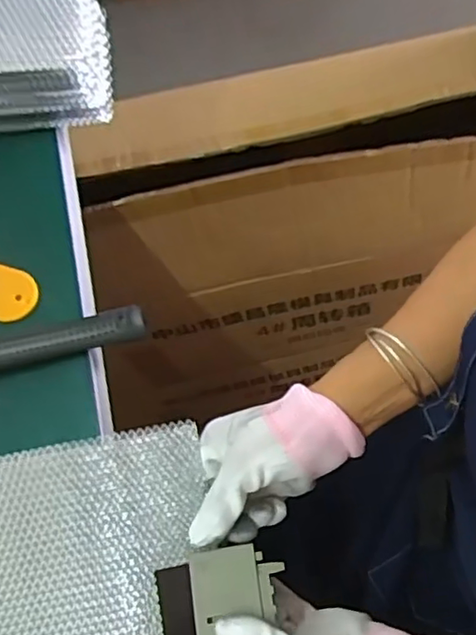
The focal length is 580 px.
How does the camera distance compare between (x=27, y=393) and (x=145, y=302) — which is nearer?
(x=27, y=393)

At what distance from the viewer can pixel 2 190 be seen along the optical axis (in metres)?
0.500

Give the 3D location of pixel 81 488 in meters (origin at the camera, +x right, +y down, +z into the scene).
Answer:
(-0.096, 0.109, 0.378)

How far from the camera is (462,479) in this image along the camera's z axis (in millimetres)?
370

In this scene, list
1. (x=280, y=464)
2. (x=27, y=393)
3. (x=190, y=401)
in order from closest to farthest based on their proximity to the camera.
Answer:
(x=280, y=464)
(x=27, y=393)
(x=190, y=401)

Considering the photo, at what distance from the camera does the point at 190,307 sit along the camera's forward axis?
0.660 m

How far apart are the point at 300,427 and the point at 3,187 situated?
290 millimetres

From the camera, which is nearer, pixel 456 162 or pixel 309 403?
pixel 309 403

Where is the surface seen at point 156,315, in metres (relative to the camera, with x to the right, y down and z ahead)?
(-0.079, 0.005, 0.665)

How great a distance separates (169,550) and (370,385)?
163mm

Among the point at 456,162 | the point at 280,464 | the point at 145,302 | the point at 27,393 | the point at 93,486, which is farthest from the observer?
the point at 145,302

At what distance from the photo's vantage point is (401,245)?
61.1 cm

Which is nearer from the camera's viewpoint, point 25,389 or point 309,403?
point 309,403

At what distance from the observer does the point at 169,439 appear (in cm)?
38.2

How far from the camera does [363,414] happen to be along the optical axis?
0.357m

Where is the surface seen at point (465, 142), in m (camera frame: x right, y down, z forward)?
(0.196, -0.143, 0.522)

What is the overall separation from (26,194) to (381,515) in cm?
36.0

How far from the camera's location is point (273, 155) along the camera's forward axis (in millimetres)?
680

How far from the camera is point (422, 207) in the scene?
22.66 inches

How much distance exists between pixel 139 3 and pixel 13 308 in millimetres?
1309

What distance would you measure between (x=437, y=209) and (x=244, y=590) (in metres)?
0.406

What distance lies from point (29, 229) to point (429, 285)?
0.287 m

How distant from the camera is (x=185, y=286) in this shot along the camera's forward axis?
0.635m
